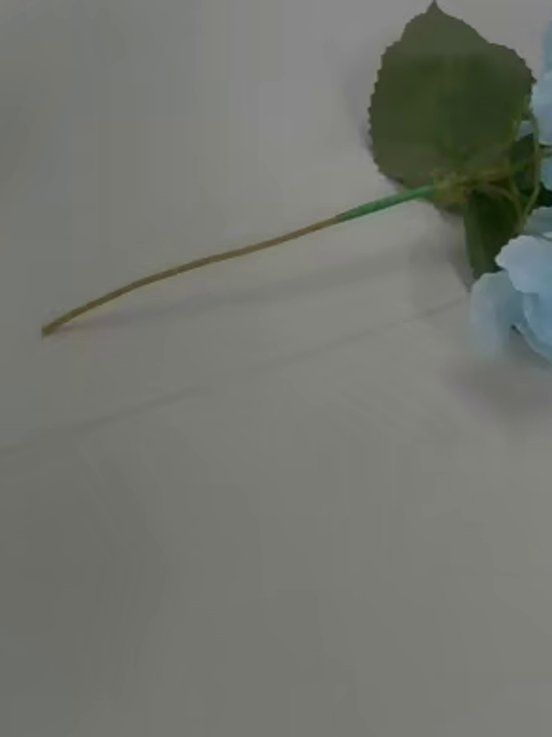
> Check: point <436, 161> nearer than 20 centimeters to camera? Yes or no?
no
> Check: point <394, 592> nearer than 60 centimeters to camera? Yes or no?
yes
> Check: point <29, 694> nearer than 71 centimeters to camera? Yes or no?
yes
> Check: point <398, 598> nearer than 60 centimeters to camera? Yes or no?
yes
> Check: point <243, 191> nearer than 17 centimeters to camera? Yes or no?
no
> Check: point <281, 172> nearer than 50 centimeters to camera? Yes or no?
yes
